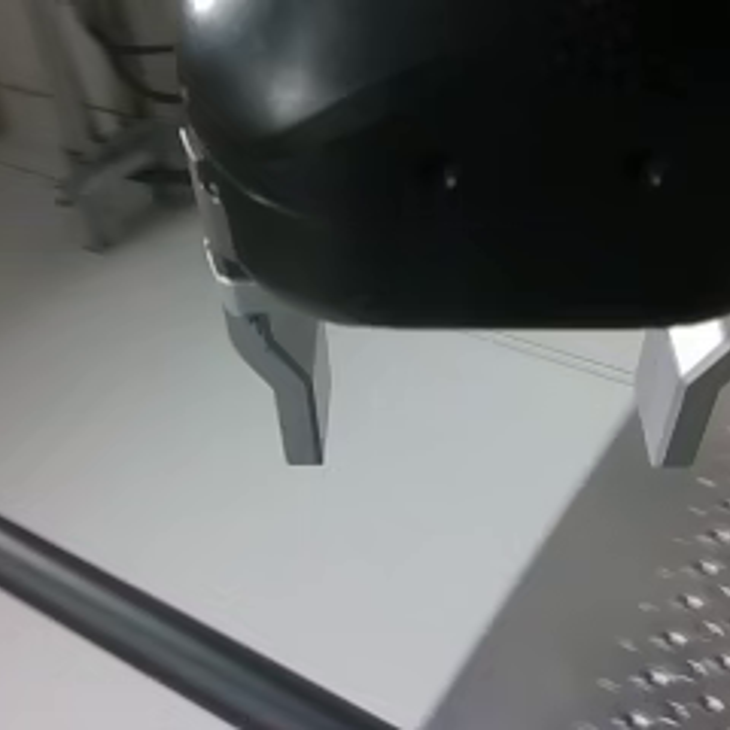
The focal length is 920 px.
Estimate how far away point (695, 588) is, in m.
0.37
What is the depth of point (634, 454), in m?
0.43
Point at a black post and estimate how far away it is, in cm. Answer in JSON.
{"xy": [263, 698], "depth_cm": 37.0}
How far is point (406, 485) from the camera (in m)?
1.43
